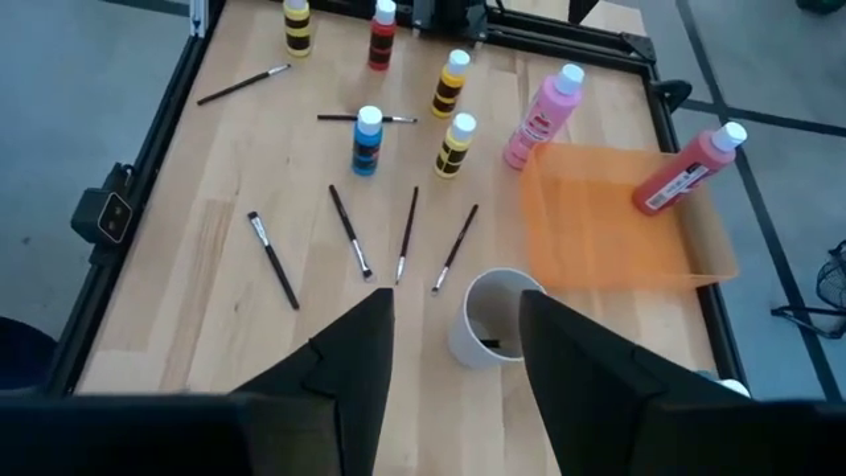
**Question:** Should the red bottle be slid right or left to be centred horizontally, assuming the camera doesn't move?
**Answer:** left

**Question:** Horizontally in the photo, is the path from the grey cup to the red bottle to the right or to the left?
**Answer:** right

**Question:** In this gripper camera view, is the red bottle too wide to fit between fingers that open to 10 centimeters? Answer yes or no.
**Answer:** No.

**Question:** To place the red bottle at the grey cup, would a person move it down or up in the picture?
**Answer:** down

